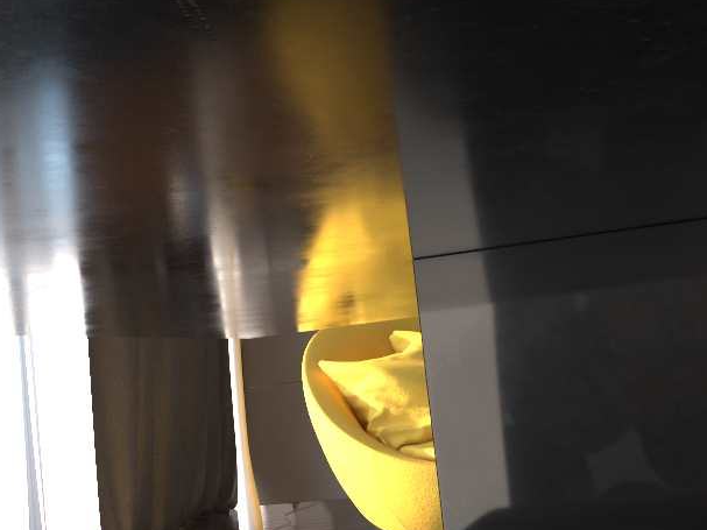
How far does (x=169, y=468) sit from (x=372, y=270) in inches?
184

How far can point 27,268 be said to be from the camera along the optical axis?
0.47m

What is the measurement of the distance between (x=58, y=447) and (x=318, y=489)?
174 cm

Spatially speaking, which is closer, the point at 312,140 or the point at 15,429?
the point at 312,140

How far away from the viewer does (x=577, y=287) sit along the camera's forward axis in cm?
57

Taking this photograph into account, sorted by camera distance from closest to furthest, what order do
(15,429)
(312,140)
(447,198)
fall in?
(312,140)
(447,198)
(15,429)

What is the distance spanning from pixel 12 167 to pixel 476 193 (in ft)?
0.58

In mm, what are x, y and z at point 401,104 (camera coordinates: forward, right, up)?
(254, 12, 40)

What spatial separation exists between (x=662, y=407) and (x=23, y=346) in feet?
14.2

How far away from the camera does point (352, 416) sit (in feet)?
12.2

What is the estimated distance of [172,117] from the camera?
25 centimetres

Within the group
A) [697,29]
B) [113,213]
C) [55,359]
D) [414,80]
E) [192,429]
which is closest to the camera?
[697,29]

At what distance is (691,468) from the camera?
1.77ft

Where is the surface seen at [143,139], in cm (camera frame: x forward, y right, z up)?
(27, -5, 3)

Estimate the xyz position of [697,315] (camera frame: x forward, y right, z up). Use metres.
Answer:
(0.54, 0.19, -0.03)

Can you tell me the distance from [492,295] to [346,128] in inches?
12.7

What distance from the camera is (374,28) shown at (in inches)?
7.8

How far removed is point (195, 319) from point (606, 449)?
1.37 feet

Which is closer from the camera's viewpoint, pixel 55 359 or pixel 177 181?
pixel 177 181

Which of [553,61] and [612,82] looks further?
[612,82]

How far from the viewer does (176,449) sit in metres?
5.17

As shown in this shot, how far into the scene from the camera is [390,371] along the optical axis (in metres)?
3.70

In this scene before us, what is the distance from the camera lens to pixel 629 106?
0.91ft
